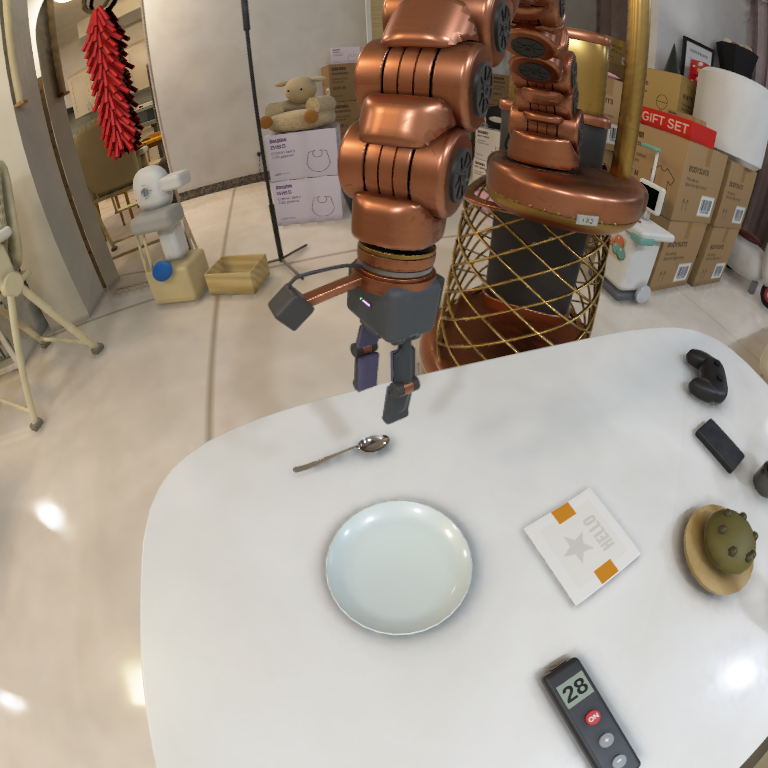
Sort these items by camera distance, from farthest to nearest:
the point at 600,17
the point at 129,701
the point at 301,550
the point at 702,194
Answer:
the point at 600,17 → the point at 702,194 → the point at 129,701 → the point at 301,550

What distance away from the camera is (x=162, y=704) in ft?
0.870

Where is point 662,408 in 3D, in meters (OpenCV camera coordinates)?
(0.489, 0.043, 0.545)

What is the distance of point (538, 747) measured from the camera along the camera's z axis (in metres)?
0.235

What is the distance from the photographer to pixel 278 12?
2.208 metres

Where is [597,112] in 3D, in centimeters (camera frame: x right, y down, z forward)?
(51.5, -65.5, 65.3)

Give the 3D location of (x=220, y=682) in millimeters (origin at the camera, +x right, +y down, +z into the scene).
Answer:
(-177, 323, 296)

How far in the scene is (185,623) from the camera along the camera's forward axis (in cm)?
34.2

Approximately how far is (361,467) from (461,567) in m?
0.189

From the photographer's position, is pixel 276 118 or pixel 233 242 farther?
pixel 233 242

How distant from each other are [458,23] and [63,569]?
4.483 feet

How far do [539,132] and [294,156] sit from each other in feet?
6.116

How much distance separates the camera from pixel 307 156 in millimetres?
2007

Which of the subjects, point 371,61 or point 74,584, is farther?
point 74,584

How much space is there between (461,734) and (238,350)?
1375mm

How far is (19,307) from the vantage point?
139.9 centimetres

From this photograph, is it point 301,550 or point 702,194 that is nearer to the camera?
point 301,550

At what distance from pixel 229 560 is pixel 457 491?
30.0 cm

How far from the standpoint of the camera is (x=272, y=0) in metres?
2.099

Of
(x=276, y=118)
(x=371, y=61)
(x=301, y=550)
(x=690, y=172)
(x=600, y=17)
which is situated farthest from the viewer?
(x=600, y=17)

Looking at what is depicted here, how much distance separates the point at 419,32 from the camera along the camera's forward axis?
0.566ft

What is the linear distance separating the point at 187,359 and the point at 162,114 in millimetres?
3030

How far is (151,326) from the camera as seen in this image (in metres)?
1.555
